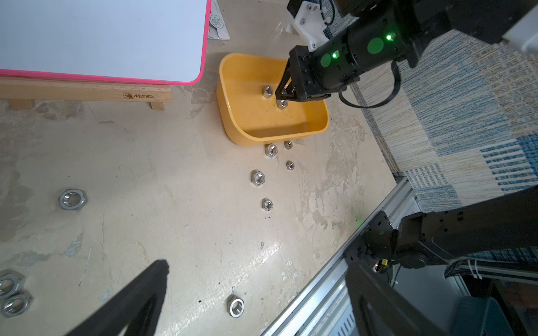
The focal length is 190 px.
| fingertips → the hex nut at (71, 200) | 27.9 cm. |
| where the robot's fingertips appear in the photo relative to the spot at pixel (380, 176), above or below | Below. |
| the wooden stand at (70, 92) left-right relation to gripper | Left. |
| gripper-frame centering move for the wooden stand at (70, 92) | Left: 22.4 cm / up: 5.7 cm. |
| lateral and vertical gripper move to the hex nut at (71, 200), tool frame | Left: 23.9 cm / down: 5.9 cm. |
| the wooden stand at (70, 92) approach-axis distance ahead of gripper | 17.0 cm. |
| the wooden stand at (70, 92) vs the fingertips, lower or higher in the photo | Higher. |
